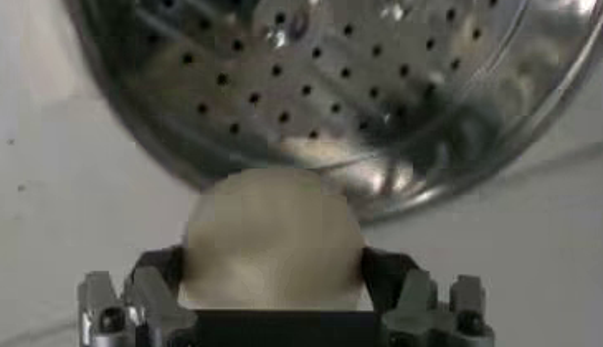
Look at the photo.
Report the point-to-point distance between the spot at pixel 222,58 and the spot at pixel 235,331. Report lengths in metres.
0.211 meters

Give me the range from the camera to the spot at pixel 131,215. Report lengths in metres.
0.520 meters

Estimate depth: the spot at pixel 235,331. Report lengths in metres.
0.160 meters

At what distance from the camera does the spot at pixel 271,10 appear in metres?
0.328 meters

Compute the norm of the vector from the spot at pixel 331,342 to the spot at pixel 271,10. Report lengths in metres.
0.226 meters

Estimate the camera's range to the spot at pixel 331,342. Report lengths in metres.
0.158 meters

